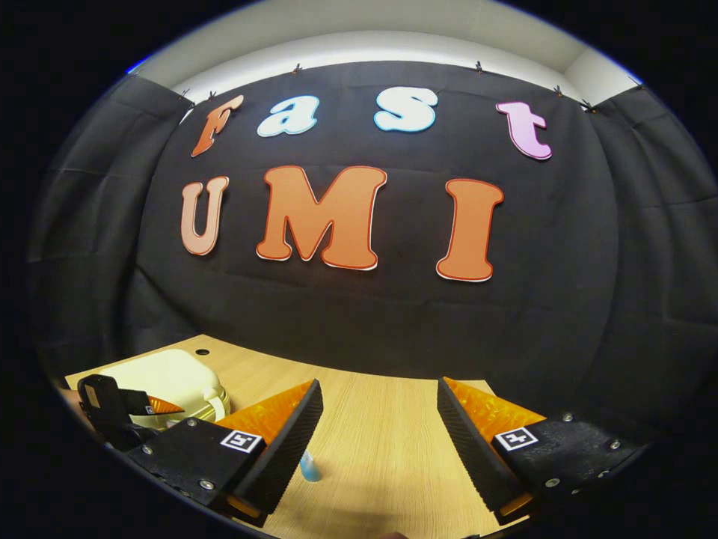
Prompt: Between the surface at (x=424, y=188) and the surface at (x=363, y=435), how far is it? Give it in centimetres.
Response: 66.9 cm.

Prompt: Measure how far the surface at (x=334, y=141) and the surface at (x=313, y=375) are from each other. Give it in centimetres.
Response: 77.3 cm.

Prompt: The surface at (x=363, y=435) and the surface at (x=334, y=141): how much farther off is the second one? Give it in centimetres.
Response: 20.1 cm.

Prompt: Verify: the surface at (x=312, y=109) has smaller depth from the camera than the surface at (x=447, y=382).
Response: No.

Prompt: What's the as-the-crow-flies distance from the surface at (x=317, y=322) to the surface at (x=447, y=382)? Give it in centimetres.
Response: 57.4 cm.

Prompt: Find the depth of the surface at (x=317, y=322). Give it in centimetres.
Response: 66.8 cm.

